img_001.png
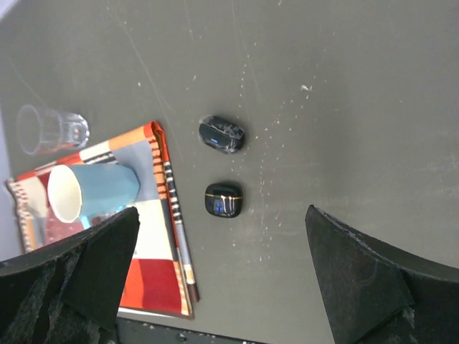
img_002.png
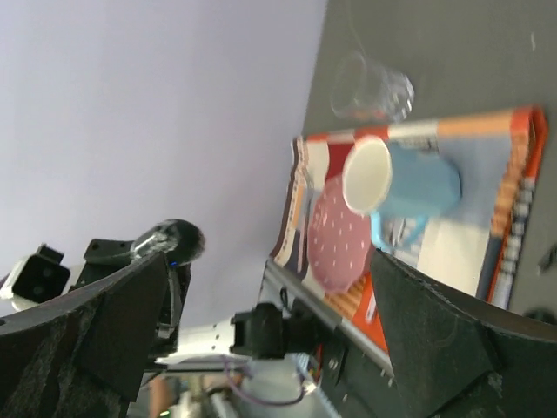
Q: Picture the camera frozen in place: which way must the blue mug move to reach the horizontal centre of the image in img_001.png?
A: right
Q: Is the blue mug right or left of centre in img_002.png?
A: right
